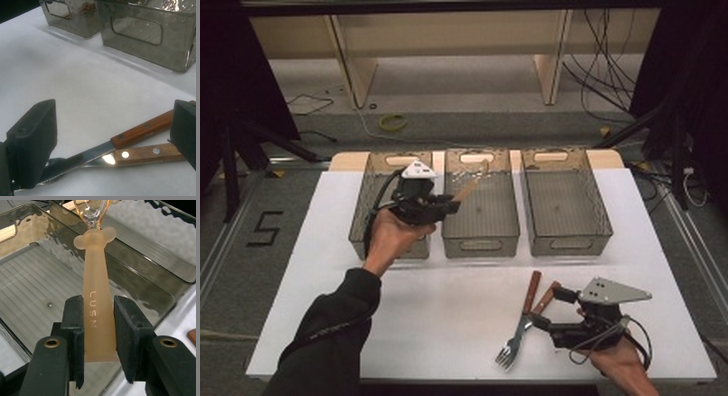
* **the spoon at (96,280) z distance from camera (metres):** 0.092
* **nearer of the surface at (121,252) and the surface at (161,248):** surface at (121,252)
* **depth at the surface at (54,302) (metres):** 0.284
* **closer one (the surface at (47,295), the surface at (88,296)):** surface at (88,296)
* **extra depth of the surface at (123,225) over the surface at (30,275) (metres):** 0.125
